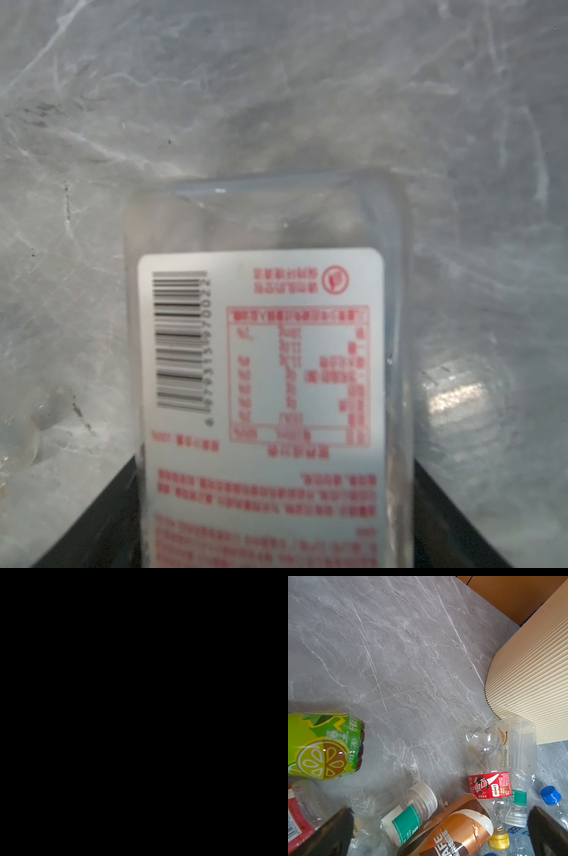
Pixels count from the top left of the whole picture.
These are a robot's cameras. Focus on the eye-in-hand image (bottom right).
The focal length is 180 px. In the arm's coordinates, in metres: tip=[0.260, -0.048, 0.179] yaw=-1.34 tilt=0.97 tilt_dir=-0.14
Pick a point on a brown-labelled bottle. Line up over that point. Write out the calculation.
Brown-labelled bottle: at (455, 838)
Where the gripper would land: (376, 807)
Gap right in the picture ≈ 0.078 m
Gap up in the picture ≈ -0.030 m
Picture right, in the arm's axes = (cos(yaw), sin(yaw)) = (cos(-1.34), sin(-1.34)) = (0.229, -0.973)
Picture up, in the arm's axes = (-sin(yaw), cos(yaw)) = (0.973, 0.229)
Move = gap right × picture right + gap up × picture up = 0.078 × (0.229, -0.973) + (-0.030) × (0.973, 0.229) = (-0.011, -0.083) m
New position = tip + move = (0.260, -0.048) + (-0.011, -0.083) = (0.249, -0.131) m
Distance to move = √((-0.011)² + (-0.083)²) = 0.084 m
Already lined up (within 0.02 m)? 0.084 ≥ 0.02, so no
